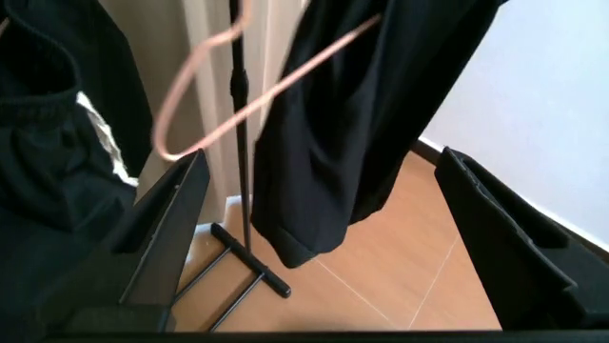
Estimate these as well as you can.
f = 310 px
Which of these is closer to the viewer: the spot at pixel column 31, row 150 or the spot at pixel column 527, row 133? Return JSON.
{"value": "spot at pixel column 31, row 150"}
Check which of the spot at pixel column 57, row 30 and the spot at pixel column 528, row 87 is farther from the camera. Return JSON.
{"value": "spot at pixel column 528, row 87"}
Between the spot at pixel column 527, row 133 and the spot at pixel column 57, row 30, how far is it? (Unit: cm) Return JSON.
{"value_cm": 146.9}
what is distance of the spot at pixel column 269, row 316 to the camera
(Unit: cm) Return JSON.
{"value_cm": 109.5}
How much distance separates the camera from the spot at pixel column 255, row 274? (Unit: cm) Return JSON.
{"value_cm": 118.3}
